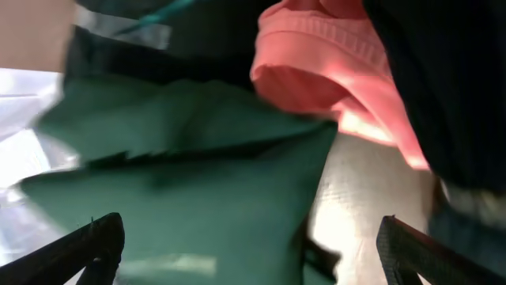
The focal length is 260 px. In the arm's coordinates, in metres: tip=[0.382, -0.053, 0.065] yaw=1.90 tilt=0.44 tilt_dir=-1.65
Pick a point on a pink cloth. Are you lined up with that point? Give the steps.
Pink cloth: pixel (332, 64)
Spot straight below the gripper: (298, 169)
Offset right in the picture ≈ 0.017 m
Offset up in the picture ≈ 0.063 m
Picture right, in the arm's axes = (cos(yaw), sin(yaw)) = (cos(1.90), sin(1.90)) = (-0.323, 0.946)
Picture up, in the arm's axes = (-sin(yaw), cos(yaw)) = (-0.946, -0.323)
Move = offset right · picture right + offset up · picture up = 0.017 · (-0.323, 0.946) + 0.063 · (-0.946, -0.323) = (-0.065, -0.004) m
New position = tip + move = (0.382, -0.053) + (-0.065, -0.004) = (0.317, -0.057) m
Distance to move = √((-0.065)² + (-0.004)²) = 0.065 m
Lined up (within 0.02 m)? 0.065 ≥ 0.02, so no
